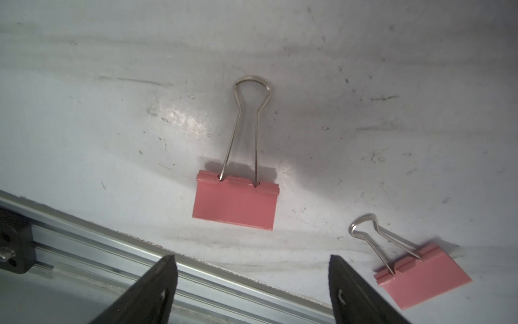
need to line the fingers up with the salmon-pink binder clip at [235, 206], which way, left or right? left
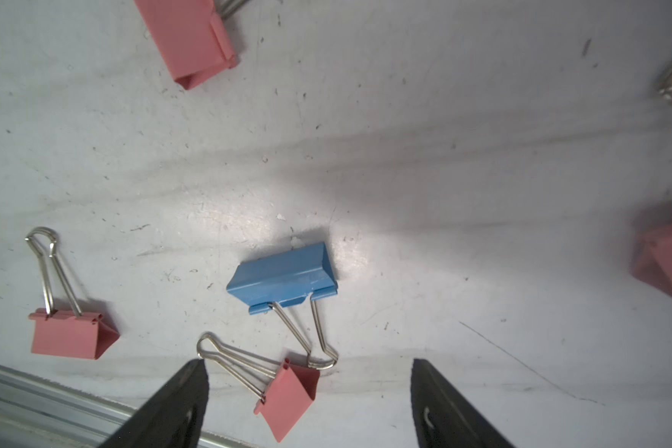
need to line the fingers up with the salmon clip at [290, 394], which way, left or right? left
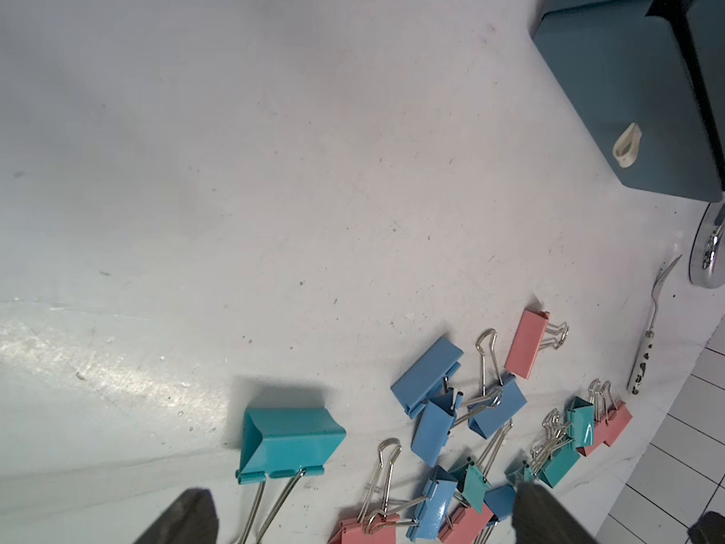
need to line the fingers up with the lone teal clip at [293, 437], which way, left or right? left
